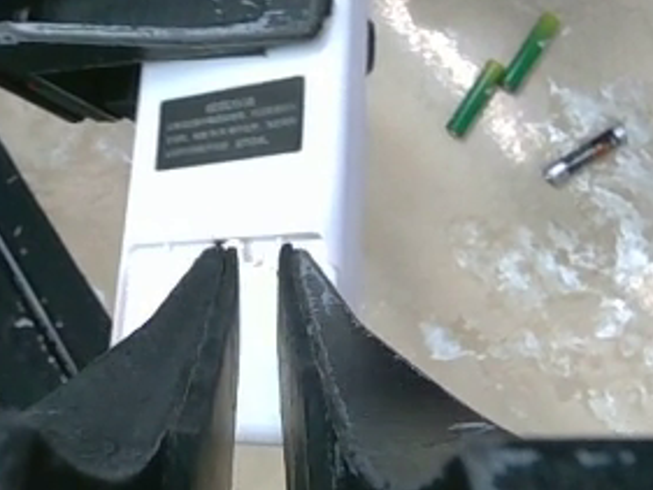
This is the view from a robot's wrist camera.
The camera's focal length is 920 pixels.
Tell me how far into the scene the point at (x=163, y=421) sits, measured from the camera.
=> 81mm.
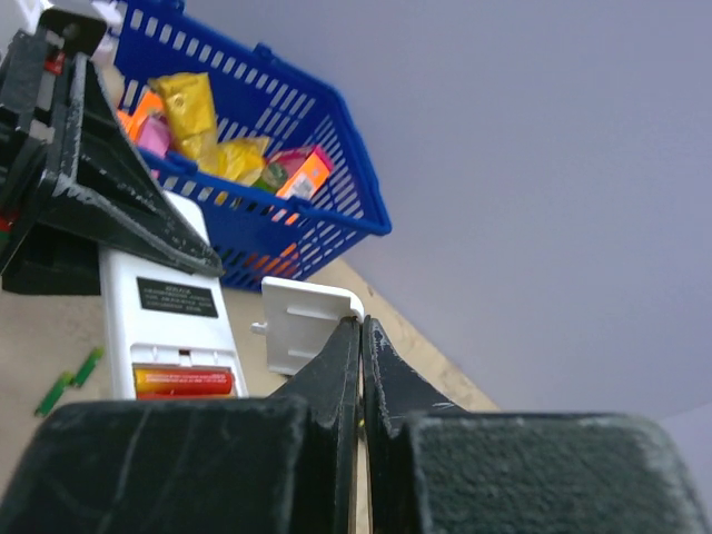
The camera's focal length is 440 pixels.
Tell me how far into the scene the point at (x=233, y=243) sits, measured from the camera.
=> 490mm.
